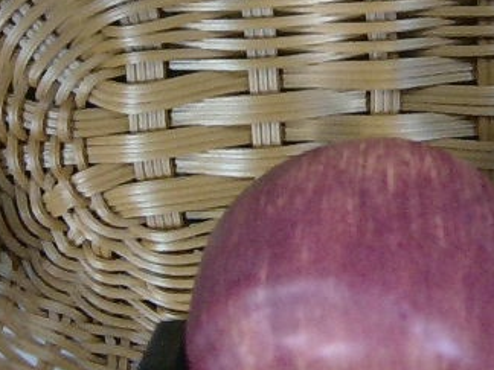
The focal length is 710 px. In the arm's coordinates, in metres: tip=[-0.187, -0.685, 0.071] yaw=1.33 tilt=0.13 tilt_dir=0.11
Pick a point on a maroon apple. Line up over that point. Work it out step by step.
Maroon apple: at (369, 314)
Going straight down, the gripper lands at: (343, 233)
Error right in the picture: about -0.003 m
Error up in the picture: about 0.030 m, ignoring height (the point only appears below the landing spot because of the viewpoint)
Picture right, in the arm's axes = (cos(yaw), sin(yaw)) = (cos(1.33), sin(1.33)) = (0.238, 0.971)
Picture up, in the arm's axes = (-sin(yaw), cos(yaw)) = (-0.971, 0.238)
Move = error right * picture right + error up * picture up = -0.003 * (0.238, 0.971) + 0.030 * (-0.971, 0.238) = (-0.030, 0.004) m
New position = tip + move = (-0.187, -0.685) + (-0.030, 0.004) = (-0.217, -0.681) m
Length of the move = sqrt((-0.030)^2 + 0.004^2) = 0.030 m
Already lined up (within 0.02 m)? 0.030 >= 0.02, so no
